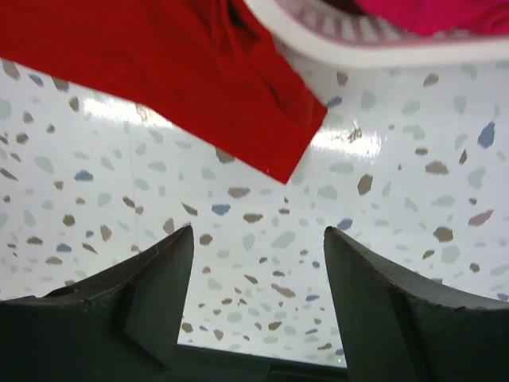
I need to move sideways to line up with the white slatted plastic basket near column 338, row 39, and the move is 4cm to the right.
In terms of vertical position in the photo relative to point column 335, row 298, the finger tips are further up.
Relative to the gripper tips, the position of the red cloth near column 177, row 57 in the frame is higher.
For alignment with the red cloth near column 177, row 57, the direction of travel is left.
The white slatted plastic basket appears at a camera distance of 16cm.
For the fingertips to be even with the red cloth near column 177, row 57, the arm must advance 15cm.
